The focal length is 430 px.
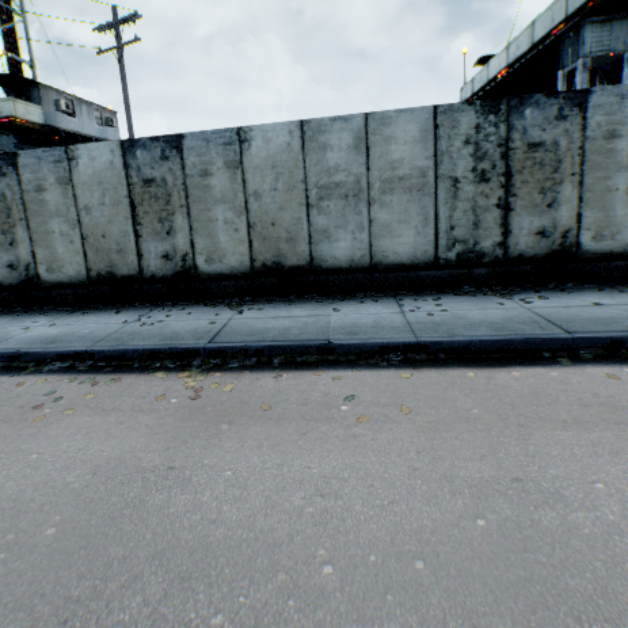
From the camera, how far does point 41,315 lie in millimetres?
8705

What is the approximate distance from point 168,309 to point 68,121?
57.4ft

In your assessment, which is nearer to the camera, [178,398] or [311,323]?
[178,398]

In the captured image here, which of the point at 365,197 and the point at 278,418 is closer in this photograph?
the point at 278,418

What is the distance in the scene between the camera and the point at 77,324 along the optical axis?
7.74 m

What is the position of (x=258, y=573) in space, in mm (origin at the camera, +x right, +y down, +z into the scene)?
(-338, 1511, 2610)

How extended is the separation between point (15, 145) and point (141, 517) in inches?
848

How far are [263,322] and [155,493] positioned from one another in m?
4.11

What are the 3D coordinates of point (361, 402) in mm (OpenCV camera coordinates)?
(478, 914, 4690)

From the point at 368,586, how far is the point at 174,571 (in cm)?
114

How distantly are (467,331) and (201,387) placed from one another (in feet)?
11.9

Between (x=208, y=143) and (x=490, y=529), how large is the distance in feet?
25.6

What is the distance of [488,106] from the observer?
784cm

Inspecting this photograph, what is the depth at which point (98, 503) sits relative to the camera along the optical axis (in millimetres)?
3220

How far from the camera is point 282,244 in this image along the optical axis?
868cm

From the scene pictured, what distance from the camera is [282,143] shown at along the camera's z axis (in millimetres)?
8171

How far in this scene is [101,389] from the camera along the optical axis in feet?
17.3

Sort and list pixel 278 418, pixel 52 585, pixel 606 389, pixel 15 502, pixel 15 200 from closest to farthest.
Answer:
pixel 52 585 → pixel 15 502 → pixel 278 418 → pixel 606 389 → pixel 15 200

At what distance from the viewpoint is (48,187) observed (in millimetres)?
8653

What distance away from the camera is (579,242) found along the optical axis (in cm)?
836

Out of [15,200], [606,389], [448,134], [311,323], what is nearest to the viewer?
[606,389]

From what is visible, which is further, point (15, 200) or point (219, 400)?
point (15, 200)

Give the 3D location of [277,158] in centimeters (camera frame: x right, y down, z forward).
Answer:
(-73, -305, 825)
